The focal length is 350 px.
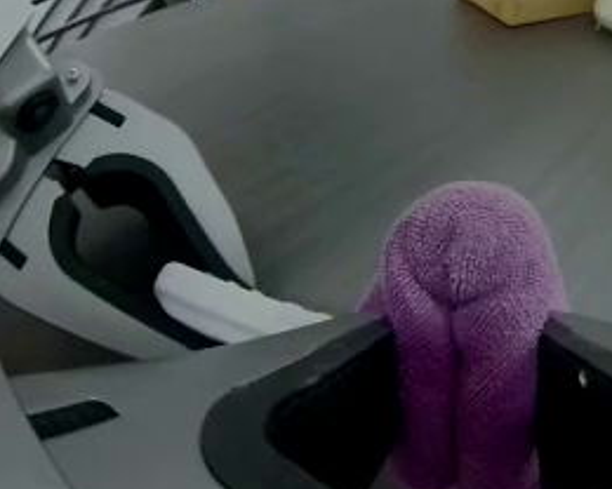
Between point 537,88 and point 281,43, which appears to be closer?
point 537,88

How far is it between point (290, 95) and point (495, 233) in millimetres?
254

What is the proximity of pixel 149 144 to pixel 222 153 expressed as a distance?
10.8 cm

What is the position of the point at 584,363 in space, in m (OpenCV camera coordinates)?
(0.058, 0.032, 0.065)

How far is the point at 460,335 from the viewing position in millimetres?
91

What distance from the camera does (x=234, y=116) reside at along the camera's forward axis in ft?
0.95

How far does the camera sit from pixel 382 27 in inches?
13.43

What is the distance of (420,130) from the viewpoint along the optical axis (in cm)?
25.3

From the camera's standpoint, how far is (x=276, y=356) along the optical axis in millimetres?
89

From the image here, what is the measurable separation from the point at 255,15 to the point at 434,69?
0.774 feet

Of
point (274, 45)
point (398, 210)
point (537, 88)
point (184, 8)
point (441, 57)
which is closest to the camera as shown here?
point (398, 210)

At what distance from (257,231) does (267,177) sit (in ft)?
0.14

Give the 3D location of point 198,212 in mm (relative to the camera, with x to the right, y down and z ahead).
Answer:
(-49, -13, 175)

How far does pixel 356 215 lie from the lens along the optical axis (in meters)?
0.23

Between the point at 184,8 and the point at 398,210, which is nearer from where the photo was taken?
the point at 398,210

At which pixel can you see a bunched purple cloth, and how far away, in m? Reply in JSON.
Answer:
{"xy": [467, 295], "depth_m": 0.088}

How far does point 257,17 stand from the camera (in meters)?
0.38

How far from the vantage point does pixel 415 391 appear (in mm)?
100
